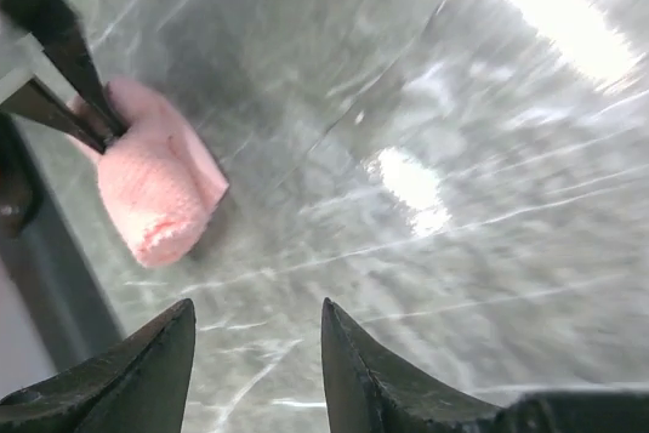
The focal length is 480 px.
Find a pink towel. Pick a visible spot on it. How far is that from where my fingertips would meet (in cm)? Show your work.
Where the fingertips would meet: pixel (255, 312), depth ≈ 14.9 cm
Pink towel: pixel (161, 183), depth ≈ 28.4 cm
Ahead = object depth - fingertip depth = 28.4 - 14.9 = 13.5 cm
Right of the fingertips ≈ -6.1 cm
Down from the fingertips ≈ -6.0 cm
Total distance = √(ahead² + right² + down²) = √(13.5² + (-6.1)² + (-6.0)²) = 16.0 cm
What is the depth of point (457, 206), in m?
0.211
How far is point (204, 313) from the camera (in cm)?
32.1
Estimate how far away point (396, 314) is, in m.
0.236
